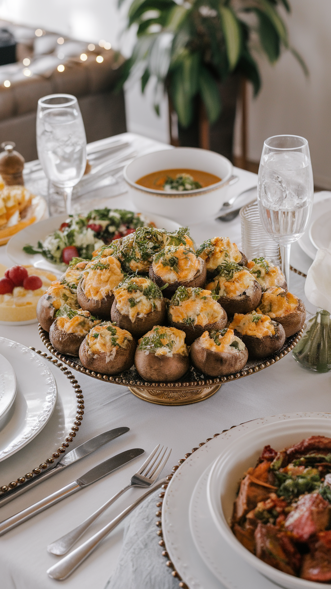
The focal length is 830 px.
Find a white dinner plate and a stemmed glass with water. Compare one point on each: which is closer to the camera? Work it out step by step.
White dinner plate: pixel (50, 228), depth ≈ 128.8 cm
Stemmed glass with water: pixel (285, 191), depth ≈ 96.8 cm
Comparison: 96.8 < 128.8
Closer: stemmed glass with water
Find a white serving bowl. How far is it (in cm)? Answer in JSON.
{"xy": [185, 199], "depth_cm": 125.3}
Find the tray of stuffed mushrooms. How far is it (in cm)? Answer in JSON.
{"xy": [169, 316], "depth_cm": 88.3}
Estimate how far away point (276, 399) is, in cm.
93.5
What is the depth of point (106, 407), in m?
0.933
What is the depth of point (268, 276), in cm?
94.0
